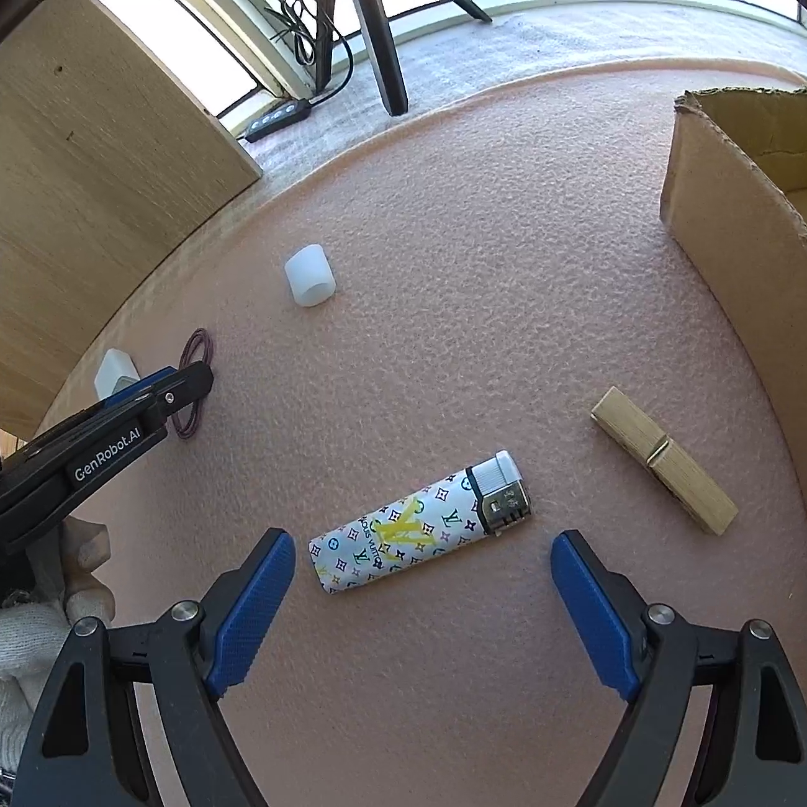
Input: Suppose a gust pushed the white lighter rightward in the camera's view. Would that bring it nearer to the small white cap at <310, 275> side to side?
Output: No.
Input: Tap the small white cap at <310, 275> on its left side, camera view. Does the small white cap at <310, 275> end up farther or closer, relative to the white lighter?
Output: Closer.
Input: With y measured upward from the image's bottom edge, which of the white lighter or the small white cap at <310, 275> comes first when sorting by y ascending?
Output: The white lighter.
